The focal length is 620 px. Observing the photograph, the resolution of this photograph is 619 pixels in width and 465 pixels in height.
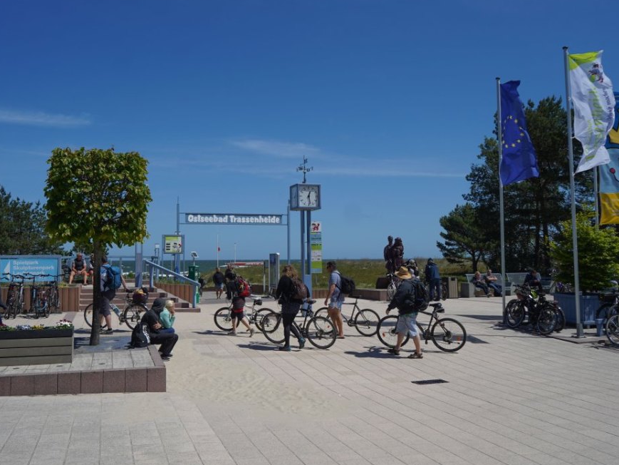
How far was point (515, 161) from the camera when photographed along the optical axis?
1683cm

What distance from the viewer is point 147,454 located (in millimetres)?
5489

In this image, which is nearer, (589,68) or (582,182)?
(589,68)

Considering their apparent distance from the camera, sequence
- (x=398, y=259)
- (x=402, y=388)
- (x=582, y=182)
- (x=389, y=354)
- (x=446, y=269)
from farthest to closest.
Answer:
(x=446, y=269) > (x=582, y=182) > (x=398, y=259) > (x=389, y=354) > (x=402, y=388)

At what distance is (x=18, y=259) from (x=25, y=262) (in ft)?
0.68

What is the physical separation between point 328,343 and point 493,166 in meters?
32.7

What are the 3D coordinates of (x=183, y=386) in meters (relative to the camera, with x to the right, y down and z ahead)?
(-1.85, 2.25, 9.11)

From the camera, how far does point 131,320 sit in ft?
49.8

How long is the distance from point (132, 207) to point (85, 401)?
3967mm

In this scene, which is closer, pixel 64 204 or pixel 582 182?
pixel 64 204

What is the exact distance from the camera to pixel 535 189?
130 feet

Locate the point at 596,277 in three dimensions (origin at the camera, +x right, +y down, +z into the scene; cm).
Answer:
(698, 108, 1567)

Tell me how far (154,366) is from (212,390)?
908 mm

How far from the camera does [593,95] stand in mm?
14931

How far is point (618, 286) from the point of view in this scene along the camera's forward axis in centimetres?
1495

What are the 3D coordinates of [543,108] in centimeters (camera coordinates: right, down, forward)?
(1408, -752, 3847)

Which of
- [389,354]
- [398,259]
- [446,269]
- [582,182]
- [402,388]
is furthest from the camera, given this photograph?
[446,269]

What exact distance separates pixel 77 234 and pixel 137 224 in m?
1.00

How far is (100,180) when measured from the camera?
10.4m

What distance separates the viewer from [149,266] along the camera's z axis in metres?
23.5

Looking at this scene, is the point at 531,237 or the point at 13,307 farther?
the point at 531,237

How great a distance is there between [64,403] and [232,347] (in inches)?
212

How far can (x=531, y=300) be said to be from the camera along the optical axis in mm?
15699
